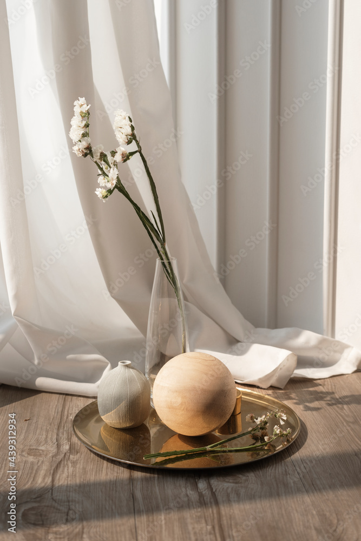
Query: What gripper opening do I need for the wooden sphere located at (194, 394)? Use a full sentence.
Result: The wooden sphere located at (194, 394) is roughly 10.5 centimeters across.
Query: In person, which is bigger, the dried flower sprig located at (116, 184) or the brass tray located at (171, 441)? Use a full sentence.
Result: Going by longest dimension, the larger of the dried flower sprig located at (116, 184) and the brass tray located at (171, 441) is the dried flower sprig.
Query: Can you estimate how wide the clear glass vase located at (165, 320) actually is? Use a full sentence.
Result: To fit around the clear glass vase located at (165, 320), the fingers should spread 5.3 centimeters.
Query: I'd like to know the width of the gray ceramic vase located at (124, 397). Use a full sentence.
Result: In reality, the gray ceramic vase located at (124, 397) is 6.8 centimeters wide.
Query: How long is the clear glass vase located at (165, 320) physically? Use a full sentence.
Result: The longest measurement of the clear glass vase located at (165, 320) is around 21.1 centimeters.
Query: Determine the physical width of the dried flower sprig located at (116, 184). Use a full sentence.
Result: A grasp on the dried flower sprig located at (116, 184) requires a jaw opening of about 7.9 centimeters.
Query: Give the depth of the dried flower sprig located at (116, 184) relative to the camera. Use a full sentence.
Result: The depth at the dried flower sprig located at (116, 184) is 105.5 centimeters.
